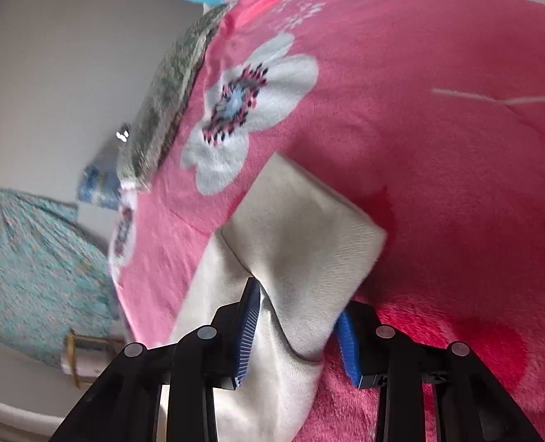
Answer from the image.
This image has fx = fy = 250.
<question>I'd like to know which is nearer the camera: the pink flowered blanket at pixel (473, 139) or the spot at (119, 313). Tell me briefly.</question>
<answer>Should be the pink flowered blanket at pixel (473, 139).</answer>
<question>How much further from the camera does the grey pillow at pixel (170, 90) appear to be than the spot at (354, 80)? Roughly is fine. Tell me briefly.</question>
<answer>Something like 29 centimeters.</answer>
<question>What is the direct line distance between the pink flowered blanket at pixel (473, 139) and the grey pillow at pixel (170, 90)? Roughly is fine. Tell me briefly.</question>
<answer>Around 51 centimeters, point to point.</answer>
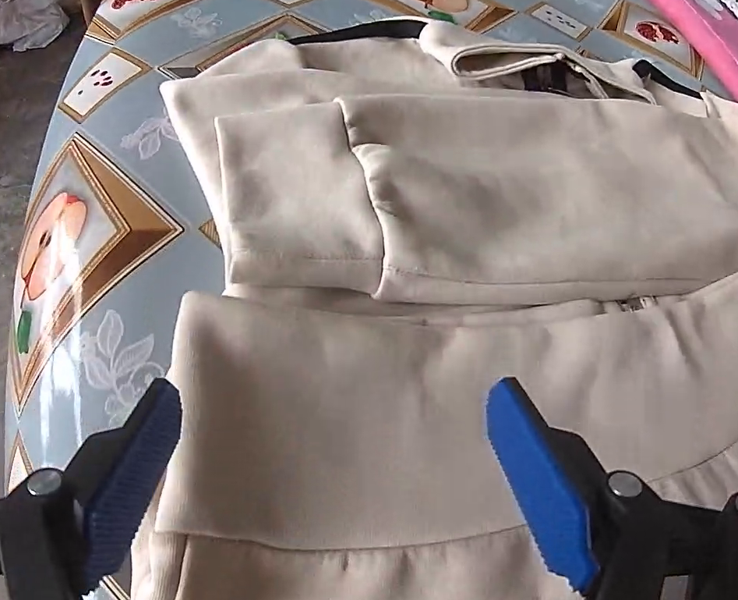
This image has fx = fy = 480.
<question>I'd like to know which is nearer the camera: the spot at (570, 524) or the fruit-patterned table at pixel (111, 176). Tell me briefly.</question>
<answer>Should be the spot at (570, 524).</answer>
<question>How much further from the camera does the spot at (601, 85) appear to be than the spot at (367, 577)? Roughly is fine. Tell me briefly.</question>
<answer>Something like 16 centimeters.</answer>
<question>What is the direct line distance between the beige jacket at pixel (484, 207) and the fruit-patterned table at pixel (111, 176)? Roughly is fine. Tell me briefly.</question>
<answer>Around 21 centimeters, point to point.</answer>
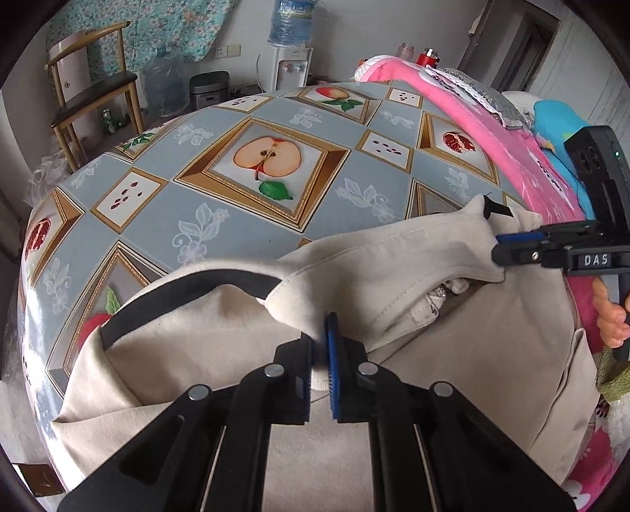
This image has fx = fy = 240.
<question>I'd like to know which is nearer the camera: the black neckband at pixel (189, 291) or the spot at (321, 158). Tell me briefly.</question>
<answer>Should be the black neckband at pixel (189, 291).</answer>
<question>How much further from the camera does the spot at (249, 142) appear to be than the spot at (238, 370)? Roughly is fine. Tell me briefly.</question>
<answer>Something like 11 centimeters.</answer>
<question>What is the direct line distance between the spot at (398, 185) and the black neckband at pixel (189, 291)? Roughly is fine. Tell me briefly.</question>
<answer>Around 21 centimeters, point to point.</answer>
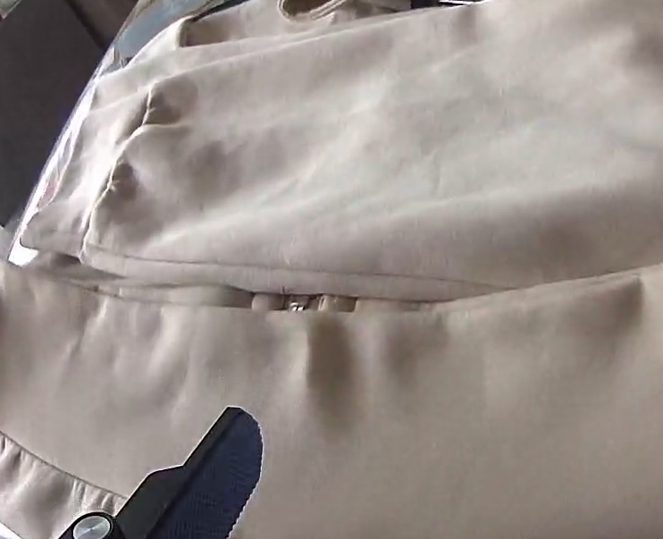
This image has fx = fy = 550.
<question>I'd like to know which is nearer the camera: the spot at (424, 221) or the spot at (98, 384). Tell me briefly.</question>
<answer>Should be the spot at (424, 221).</answer>
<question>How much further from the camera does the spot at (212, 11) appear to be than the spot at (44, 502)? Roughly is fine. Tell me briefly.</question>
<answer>Something like 16 centimeters.</answer>
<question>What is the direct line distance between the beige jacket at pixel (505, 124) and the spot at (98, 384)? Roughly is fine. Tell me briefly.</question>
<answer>Around 21 centimeters, point to point.</answer>
